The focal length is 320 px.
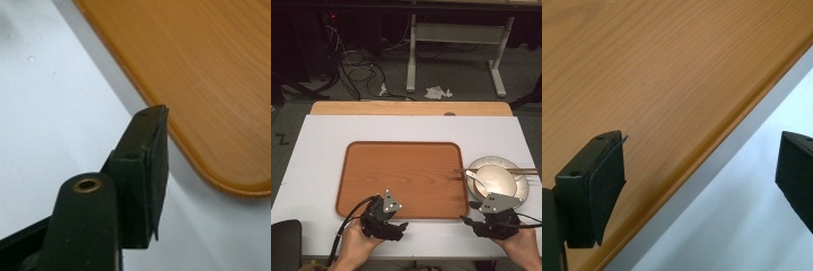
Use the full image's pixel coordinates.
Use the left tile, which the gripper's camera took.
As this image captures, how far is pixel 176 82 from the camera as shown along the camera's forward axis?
185 millimetres

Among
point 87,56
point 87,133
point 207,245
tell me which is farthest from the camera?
point 87,56

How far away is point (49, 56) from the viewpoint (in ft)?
0.658

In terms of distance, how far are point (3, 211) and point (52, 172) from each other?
2.7 cm

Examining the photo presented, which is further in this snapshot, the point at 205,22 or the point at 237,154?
the point at 205,22

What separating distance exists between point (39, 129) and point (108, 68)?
51mm

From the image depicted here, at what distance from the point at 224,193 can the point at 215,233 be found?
0.020m

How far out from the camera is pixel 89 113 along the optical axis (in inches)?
7.20

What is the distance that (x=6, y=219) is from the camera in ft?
0.538

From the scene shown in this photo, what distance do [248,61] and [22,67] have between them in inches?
5.20

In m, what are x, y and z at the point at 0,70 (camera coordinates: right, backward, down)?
(-0.075, -0.199, -0.037)

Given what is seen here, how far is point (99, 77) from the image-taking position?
0.192 meters

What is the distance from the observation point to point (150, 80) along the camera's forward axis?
0.187 meters

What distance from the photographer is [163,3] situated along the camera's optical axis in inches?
8.30

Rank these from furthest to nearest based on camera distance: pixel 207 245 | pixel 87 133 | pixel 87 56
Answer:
1. pixel 87 56
2. pixel 87 133
3. pixel 207 245

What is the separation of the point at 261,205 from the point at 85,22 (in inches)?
5.99

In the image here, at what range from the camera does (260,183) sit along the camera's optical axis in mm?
156

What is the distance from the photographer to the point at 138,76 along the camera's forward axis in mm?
189

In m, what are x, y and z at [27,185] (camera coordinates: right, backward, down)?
(-0.051, -0.169, 0.024)

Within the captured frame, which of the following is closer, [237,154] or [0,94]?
[237,154]

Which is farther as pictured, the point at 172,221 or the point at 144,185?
the point at 172,221

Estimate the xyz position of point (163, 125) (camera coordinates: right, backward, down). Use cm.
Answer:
(0.9, -9.6, -0.3)

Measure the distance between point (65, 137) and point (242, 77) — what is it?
0.104 meters
